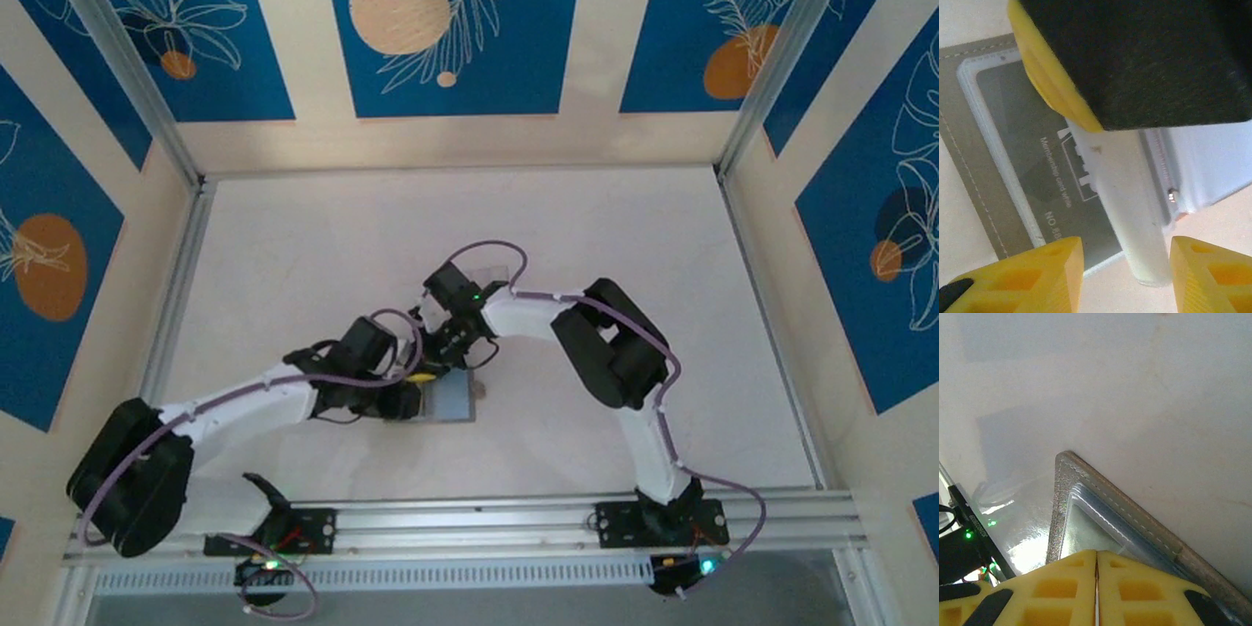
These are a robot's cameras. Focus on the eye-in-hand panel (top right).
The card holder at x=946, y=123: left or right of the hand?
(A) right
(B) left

B

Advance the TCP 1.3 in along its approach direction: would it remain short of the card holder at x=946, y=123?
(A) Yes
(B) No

B

